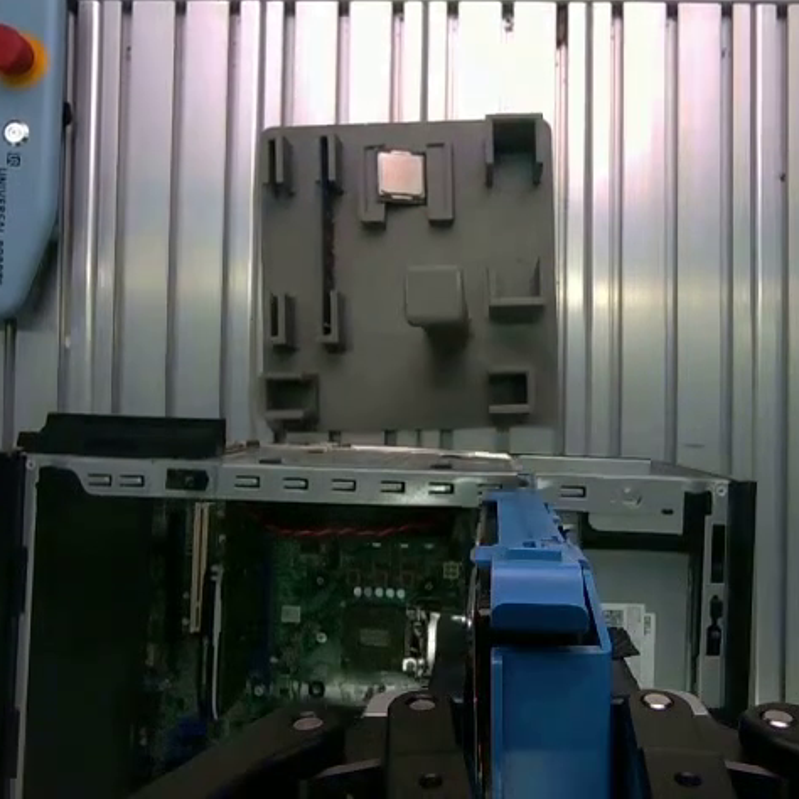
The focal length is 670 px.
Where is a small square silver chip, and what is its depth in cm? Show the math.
Position in the image: (400, 171)
Opposite edges: (401, 150), (401, 201)
Size in the image = 201 - 150 = 51 px
True size ~ 3.5 cm
Distance from the camera = focal length * true size / size in the image = 670 * 3.5 / 51 = 46.0 cm
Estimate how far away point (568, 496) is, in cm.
30.4
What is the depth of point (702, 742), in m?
0.105
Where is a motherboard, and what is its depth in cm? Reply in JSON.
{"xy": [284, 604], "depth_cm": 45.7}
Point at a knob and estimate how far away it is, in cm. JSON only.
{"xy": [4, 48], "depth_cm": 43.3}
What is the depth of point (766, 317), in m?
0.480
